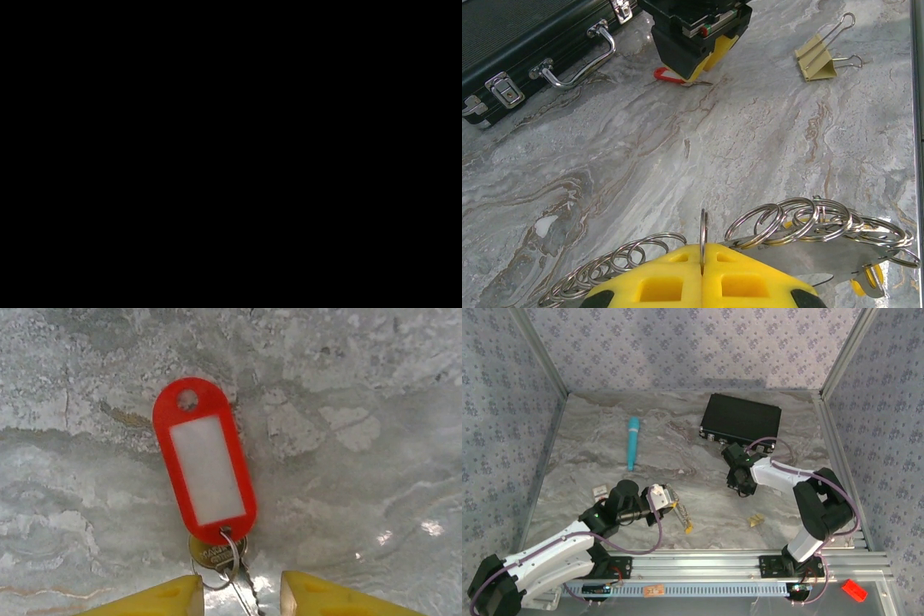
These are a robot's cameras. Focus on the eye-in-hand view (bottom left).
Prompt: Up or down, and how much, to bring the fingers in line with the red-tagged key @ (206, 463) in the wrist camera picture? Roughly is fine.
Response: up 30 millimetres

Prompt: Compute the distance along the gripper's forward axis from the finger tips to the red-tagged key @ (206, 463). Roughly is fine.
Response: 19 millimetres

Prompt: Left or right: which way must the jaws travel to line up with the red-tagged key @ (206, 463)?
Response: left

